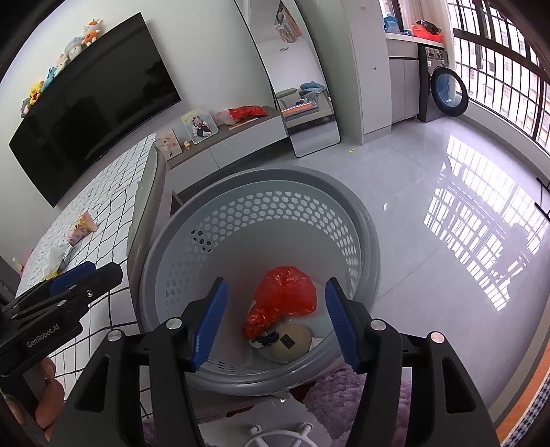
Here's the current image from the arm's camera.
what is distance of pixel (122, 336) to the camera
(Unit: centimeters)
6.0

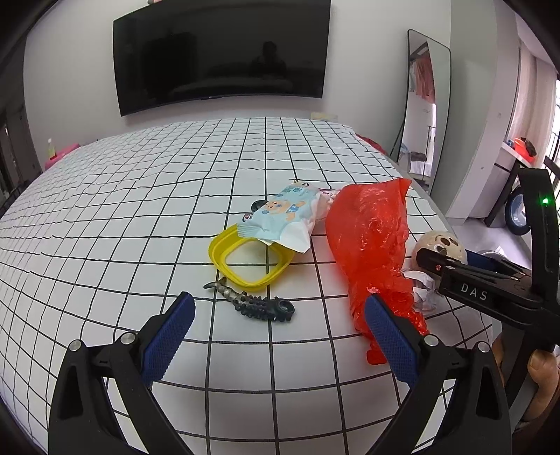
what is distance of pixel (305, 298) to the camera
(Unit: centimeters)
17.9

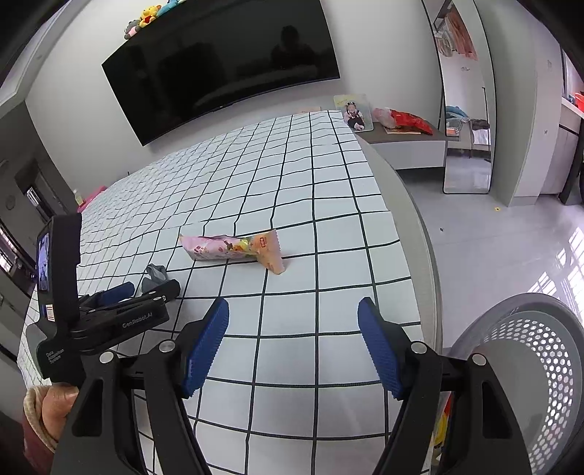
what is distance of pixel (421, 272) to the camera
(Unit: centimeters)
16.7

